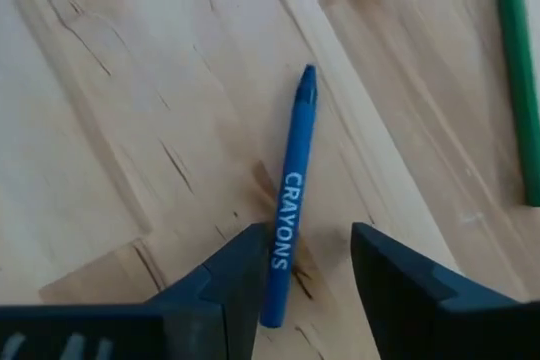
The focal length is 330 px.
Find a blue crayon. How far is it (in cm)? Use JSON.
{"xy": [286, 200], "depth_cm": 10.4}
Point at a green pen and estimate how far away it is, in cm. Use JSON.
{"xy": [522, 100], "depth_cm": 11.3}
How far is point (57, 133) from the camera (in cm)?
10.9
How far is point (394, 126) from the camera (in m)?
0.11
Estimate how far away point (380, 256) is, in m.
0.08
